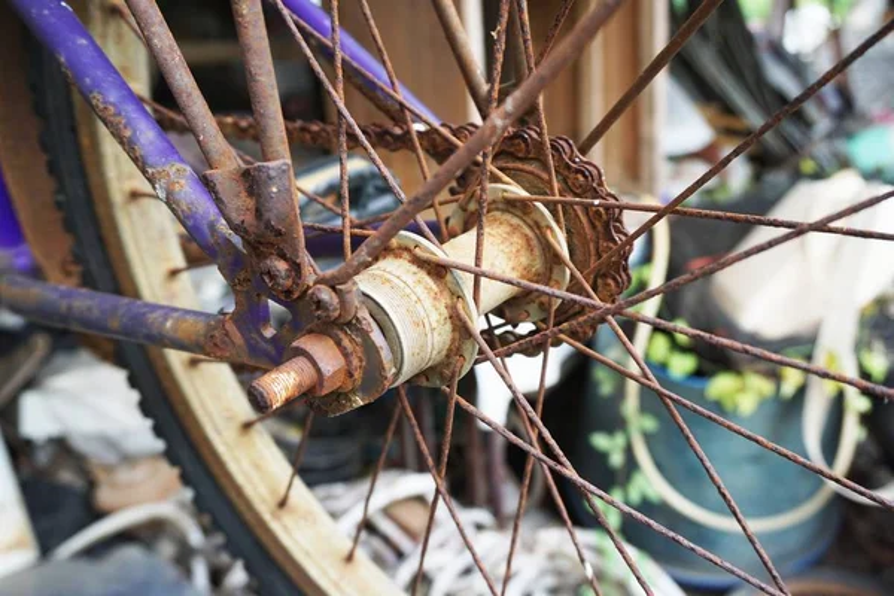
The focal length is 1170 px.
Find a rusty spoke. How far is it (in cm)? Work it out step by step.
Location: (680, 426)
Opposite edges: (549, 239), (787, 593)
Size in the image = sqrt((787 - 549)**2 + (593 - 239)**2) = 427 px
Real size ~ 16.0 cm
Depth = focal length * real size / size in the image = 1170 * 16.0 / 427 = 43.8 cm
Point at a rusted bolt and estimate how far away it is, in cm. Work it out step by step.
Location: (301, 374)
Opposite edges: (252, 401), (340, 352)
Size in the image = sqrt((340 - 252)**2 + (401 - 352)**2) = 101 px
Real size ~ 3.4 cm
Depth = focal length * real size / size in the image = 1170 * 3.4 / 101 = 39.4 cm
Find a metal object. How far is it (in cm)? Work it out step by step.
Location: (447, 289)
Opposite edges: (386, 337), (552, 218)
Size in the image = sqrt((552 - 386)**2 + (337 - 218)**2) = 204 px
Real size ~ 7.3 cm
Depth = focal length * real size / size in the image = 1170 * 7.3 / 204 = 41.9 cm
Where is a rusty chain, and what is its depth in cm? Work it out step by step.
Location: (513, 163)
Opposite edges: (160, 109), (625, 234)
Size in the image = sqrt((625 - 160)**2 + (234 - 109)**2) = 482 px
Real size ~ 19.6 cm
Depth = focal length * real size / size in the image = 1170 * 19.6 / 482 = 47.6 cm
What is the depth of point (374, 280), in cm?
41.2
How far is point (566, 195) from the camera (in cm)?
47.0
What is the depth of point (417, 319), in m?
0.407
